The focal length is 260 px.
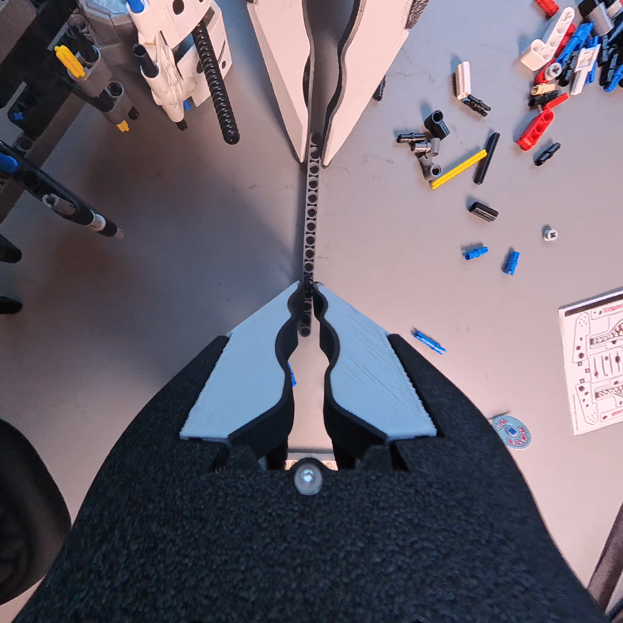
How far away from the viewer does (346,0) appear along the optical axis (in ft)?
0.482

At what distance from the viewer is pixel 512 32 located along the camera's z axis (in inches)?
6.28

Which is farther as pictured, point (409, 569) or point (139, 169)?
point (139, 169)

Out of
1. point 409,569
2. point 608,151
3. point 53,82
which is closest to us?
point 409,569

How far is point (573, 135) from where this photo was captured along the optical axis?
0.173 metres

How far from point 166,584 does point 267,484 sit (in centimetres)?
1.9

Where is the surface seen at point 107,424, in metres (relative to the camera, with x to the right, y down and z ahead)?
(-0.130, 0.072, 0.167)

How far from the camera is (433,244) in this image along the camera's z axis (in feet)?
0.571

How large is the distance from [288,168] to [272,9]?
0.211 feet

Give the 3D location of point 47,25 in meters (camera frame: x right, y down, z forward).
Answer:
(-0.101, -0.110, 0.100)

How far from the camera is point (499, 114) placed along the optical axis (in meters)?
0.166

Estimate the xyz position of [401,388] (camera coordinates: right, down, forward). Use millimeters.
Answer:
(26, 22, 76)

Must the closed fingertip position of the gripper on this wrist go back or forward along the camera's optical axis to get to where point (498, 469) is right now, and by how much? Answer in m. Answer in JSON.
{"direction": "back", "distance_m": 0.095}

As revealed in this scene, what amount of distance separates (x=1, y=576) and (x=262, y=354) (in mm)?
226

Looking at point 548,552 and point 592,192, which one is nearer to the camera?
point 548,552

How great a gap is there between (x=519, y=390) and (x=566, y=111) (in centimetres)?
19.2

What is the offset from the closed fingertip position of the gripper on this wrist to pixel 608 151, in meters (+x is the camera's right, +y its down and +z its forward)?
(0.202, -0.094, 0.025)

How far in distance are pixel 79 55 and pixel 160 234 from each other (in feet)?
0.248

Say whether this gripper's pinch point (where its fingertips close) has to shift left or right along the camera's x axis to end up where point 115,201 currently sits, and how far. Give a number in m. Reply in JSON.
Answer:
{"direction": "left", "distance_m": 0.112}

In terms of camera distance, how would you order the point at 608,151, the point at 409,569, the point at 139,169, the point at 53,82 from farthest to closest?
the point at 608,151
the point at 139,169
the point at 53,82
the point at 409,569

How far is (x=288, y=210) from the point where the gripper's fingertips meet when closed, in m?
0.050

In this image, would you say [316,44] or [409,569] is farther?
[316,44]

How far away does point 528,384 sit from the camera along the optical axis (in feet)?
0.651

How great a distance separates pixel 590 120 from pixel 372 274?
0.580 feet

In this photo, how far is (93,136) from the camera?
0.469 ft

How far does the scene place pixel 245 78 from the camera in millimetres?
147

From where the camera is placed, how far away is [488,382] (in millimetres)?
194
